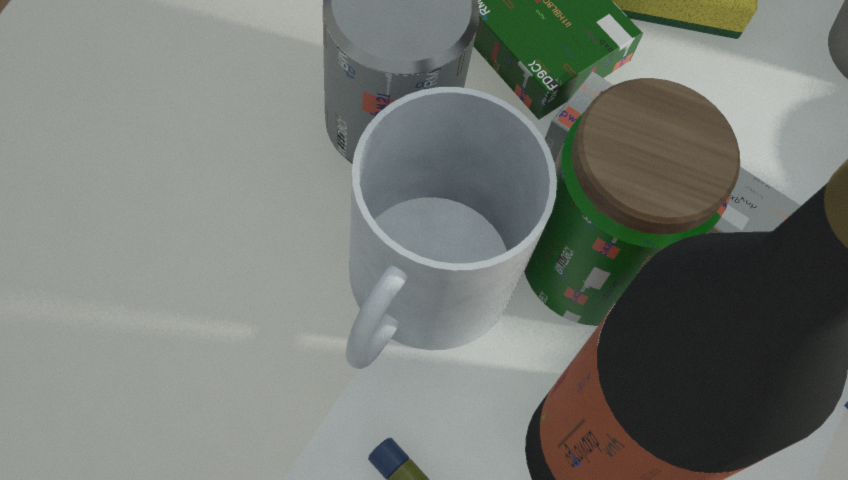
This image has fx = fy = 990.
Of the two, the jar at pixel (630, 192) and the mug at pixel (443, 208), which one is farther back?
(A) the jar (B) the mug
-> (B)
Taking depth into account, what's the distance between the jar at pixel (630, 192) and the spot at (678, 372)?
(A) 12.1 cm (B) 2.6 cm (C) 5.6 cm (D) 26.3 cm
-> (A)
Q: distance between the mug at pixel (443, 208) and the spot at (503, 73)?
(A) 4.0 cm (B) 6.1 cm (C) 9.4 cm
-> (C)
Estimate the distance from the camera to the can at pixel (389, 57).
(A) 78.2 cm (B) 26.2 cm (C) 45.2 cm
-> (C)
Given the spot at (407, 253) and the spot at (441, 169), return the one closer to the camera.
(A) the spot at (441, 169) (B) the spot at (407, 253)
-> (B)
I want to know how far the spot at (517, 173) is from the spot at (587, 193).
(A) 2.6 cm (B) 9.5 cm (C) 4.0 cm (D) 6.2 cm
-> (D)
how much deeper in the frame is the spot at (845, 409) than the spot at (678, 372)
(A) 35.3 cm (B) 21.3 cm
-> (B)
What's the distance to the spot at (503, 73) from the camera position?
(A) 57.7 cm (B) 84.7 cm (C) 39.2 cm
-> (A)
